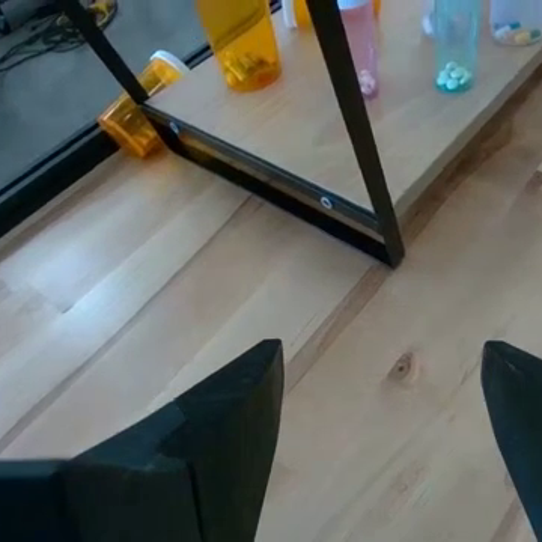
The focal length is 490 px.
fingertip-to-orange bottle at x=247, y=30 lateral offset ... Left 6.7 cm.
fingertip distance (the pink-topped bottle at x=363, y=23) ... 21.8 cm.
the orange bottle at x=247, y=30 depth along approach from fingertips ... 23.1 cm.
EE vertical move in image to aim at the orange bottle at x=247, y=30 ... Up.
